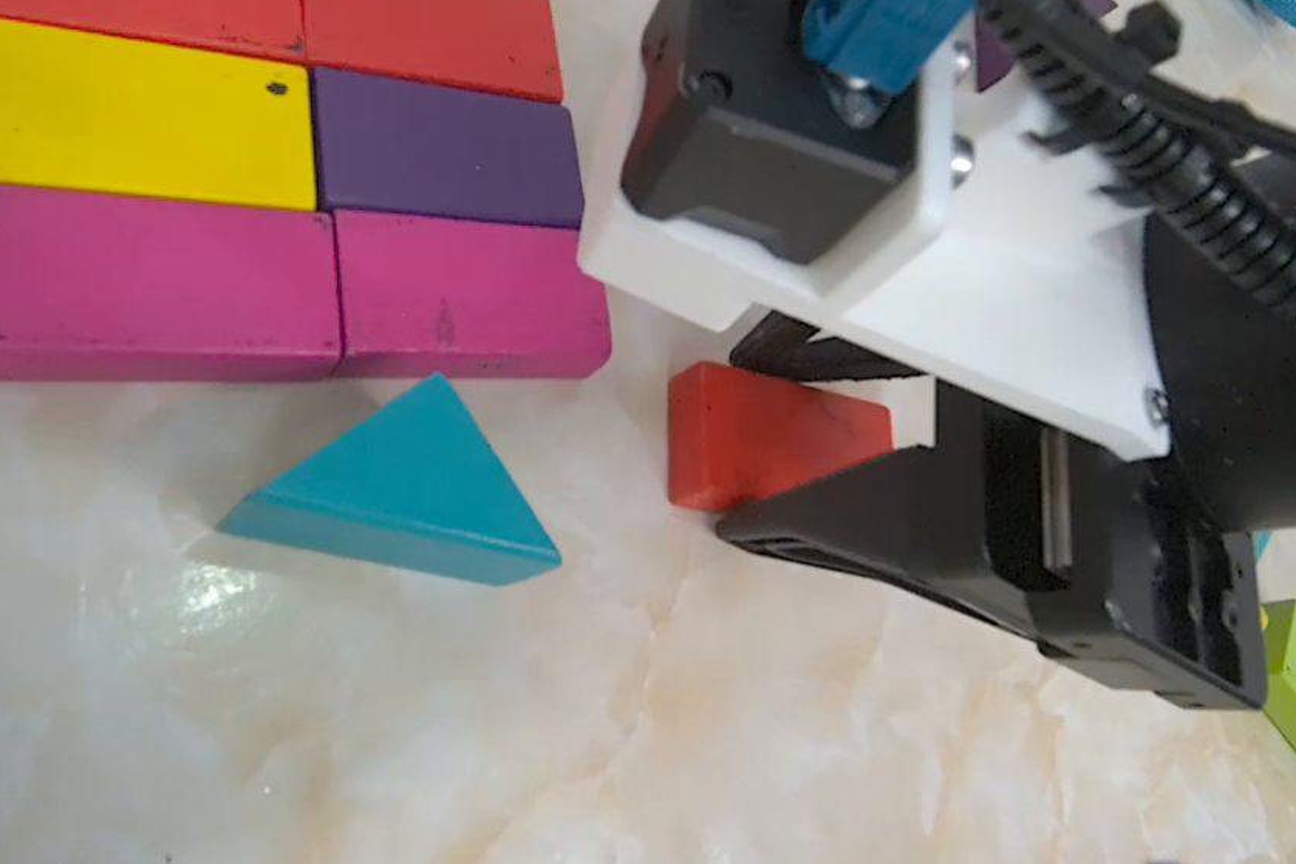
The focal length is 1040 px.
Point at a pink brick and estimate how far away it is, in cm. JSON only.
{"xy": [116, 286], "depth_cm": 17.8}
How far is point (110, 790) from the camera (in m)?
0.168
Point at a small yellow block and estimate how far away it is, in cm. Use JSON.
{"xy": [96, 113], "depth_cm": 18.6}
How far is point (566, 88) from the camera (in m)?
0.264
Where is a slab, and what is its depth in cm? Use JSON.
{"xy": [446, 152], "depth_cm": 22.2}
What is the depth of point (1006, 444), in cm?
16.9
